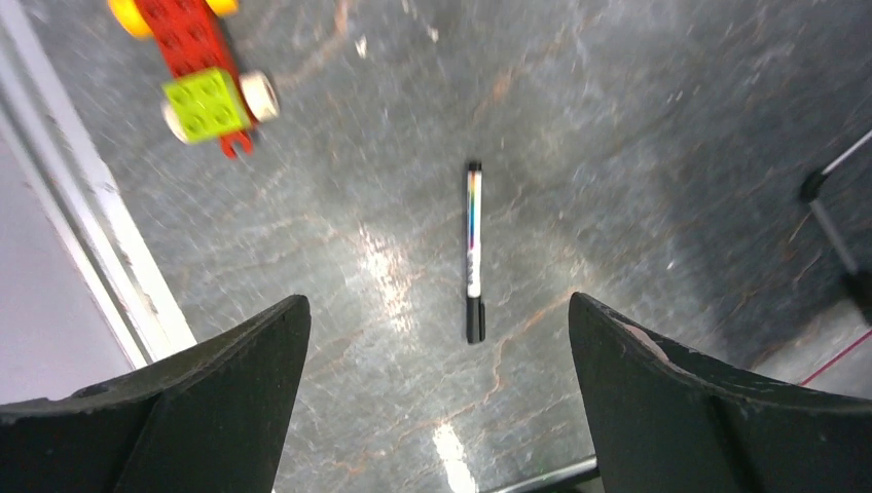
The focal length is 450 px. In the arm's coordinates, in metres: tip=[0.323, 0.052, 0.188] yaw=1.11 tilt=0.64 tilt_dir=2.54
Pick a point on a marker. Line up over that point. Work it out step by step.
Marker: at (473, 175)
Going straight down, the gripper lands at: (412, 213)
Offset right in the picture ≈ 0.044 m
Offset up in the picture ≈ 0.026 m
Picture right, in the arm's axes = (cos(yaw), sin(yaw)) = (cos(1.11), sin(1.11)) = (0.445, 0.896)
Picture up, in the arm's axes = (-sin(yaw), cos(yaw)) = (-0.896, 0.445)
Move = offset right * picture right + offset up * picture up = 0.044 * (0.445, 0.896) + 0.026 * (-0.896, 0.445) = (-0.004, 0.051) m
New position = tip + move = (0.323, 0.052) + (-0.004, 0.051) = (0.319, 0.103) m
Length of the move = sqrt((-0.004)^2 + 0.051^2) = 0.051 m
Lined up to begin with (within 0.02 m)? 0.051 >= 0.02, so no
